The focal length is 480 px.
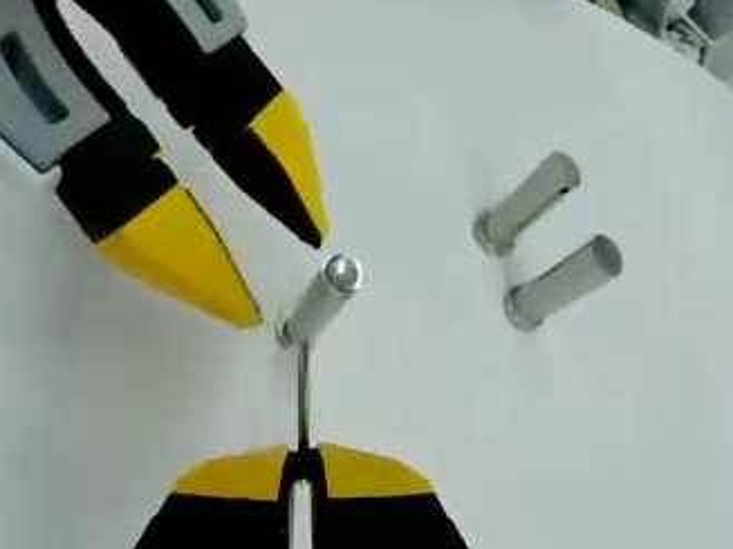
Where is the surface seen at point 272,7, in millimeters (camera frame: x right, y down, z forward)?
(-58, -177, 276)

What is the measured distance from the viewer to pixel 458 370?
0.212m

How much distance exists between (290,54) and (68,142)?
0.201 metres

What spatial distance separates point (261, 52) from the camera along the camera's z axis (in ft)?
0.834

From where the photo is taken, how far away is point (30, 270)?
6.36 inches

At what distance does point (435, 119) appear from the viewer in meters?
0.277

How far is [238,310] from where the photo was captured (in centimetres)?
12.2

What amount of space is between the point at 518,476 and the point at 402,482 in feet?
0.459

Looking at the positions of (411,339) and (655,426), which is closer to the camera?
(411,339)

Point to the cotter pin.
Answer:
(303, 397)

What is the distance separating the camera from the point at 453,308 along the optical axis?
225mm

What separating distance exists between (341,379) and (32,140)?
0.478ft

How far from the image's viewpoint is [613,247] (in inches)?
7.37

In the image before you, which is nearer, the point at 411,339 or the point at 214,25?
the point at 214,25

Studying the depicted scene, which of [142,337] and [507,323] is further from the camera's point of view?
[507,323]

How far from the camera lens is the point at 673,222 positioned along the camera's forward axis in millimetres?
334

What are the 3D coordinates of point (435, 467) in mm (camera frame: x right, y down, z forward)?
(32, 82, 190)

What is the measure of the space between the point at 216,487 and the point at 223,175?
0.161m
